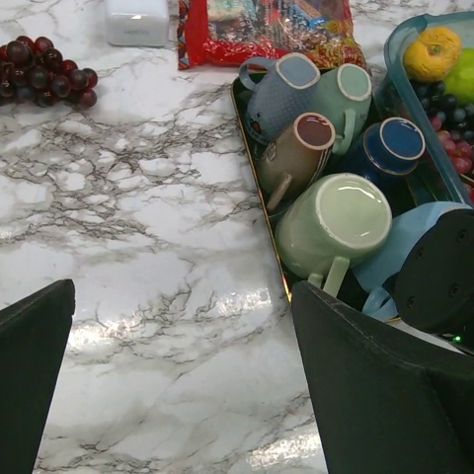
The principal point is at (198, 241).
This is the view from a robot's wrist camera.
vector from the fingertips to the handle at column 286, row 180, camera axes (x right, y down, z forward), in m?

(0.096, -0.081, 0.241)

